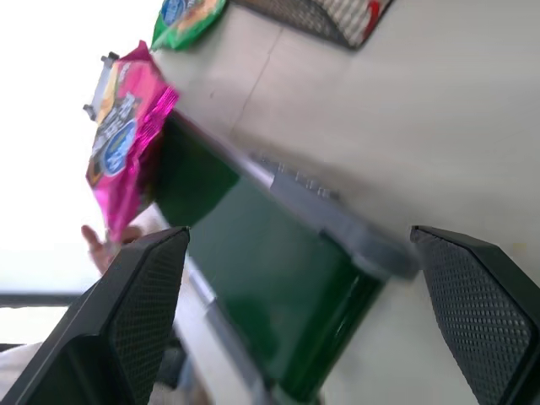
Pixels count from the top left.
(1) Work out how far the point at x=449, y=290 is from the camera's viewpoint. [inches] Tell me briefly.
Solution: It's 3.2 inches away.
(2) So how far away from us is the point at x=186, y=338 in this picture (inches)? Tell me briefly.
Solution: That's 13.3 inches.
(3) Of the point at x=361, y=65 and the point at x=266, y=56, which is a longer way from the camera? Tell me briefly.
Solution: I think the point at x=266, y=56.
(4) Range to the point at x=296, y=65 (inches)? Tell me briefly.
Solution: That's 12.3 inches.
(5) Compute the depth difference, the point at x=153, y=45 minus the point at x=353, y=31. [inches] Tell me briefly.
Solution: Something like 12.4 inches.
